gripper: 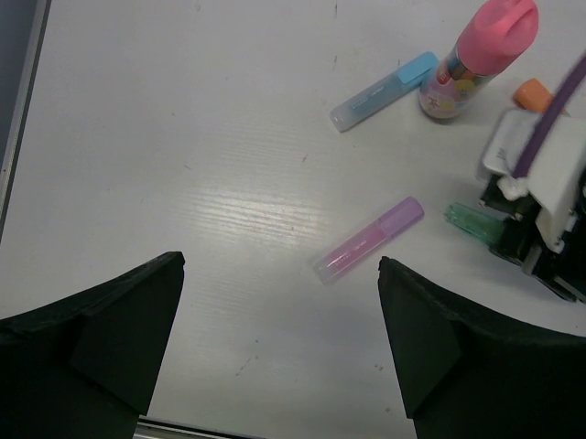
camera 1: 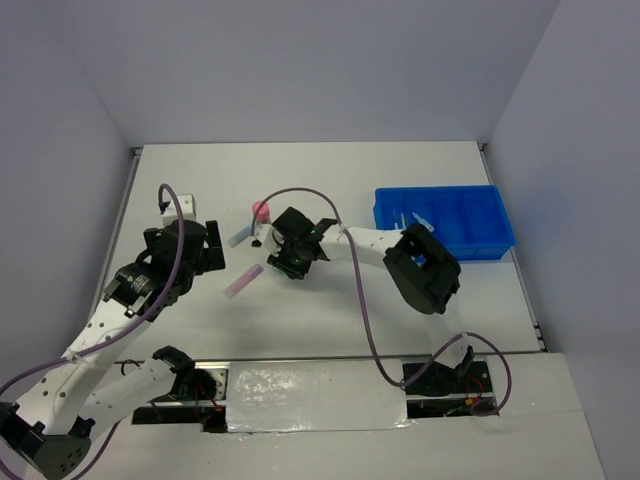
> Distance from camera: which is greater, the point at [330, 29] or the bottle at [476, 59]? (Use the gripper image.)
The point at [330, 29], I'd say.
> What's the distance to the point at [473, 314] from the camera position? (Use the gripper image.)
The point at [473, 314] sits about 84 millimetres away.
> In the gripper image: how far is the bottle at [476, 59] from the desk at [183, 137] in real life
About 263 millimetres apart.
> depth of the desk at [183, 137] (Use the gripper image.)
Close to 358 millimetres.
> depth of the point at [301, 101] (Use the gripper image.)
About 358 millimetres from the camera.
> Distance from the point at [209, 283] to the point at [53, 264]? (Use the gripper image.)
approx 157 millimetres
